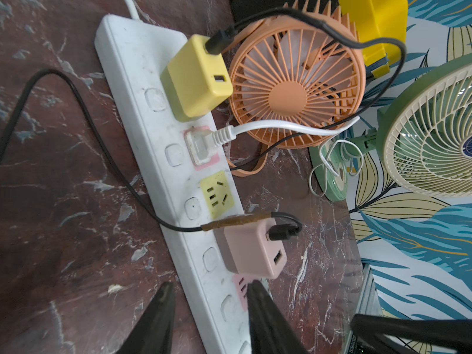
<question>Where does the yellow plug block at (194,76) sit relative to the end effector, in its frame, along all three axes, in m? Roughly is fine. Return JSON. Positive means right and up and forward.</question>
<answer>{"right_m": -0.01, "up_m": 0.08, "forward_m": 0.09}</answer>
